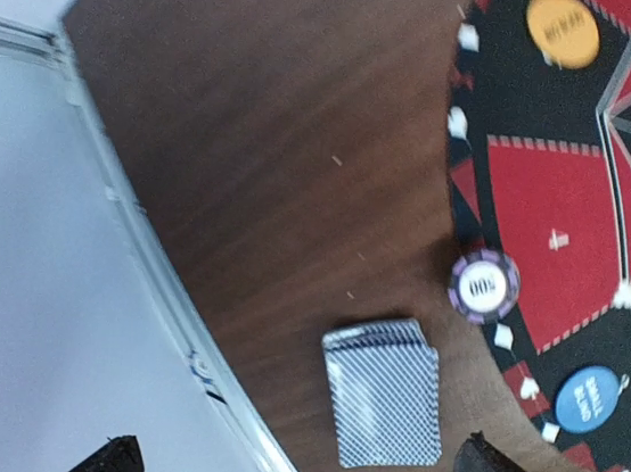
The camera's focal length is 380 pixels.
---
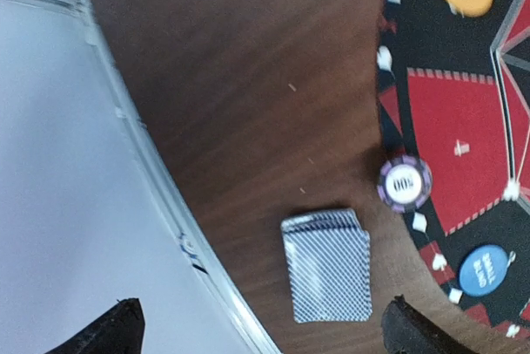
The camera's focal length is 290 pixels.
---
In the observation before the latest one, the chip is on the right.
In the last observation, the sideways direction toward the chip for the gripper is right.
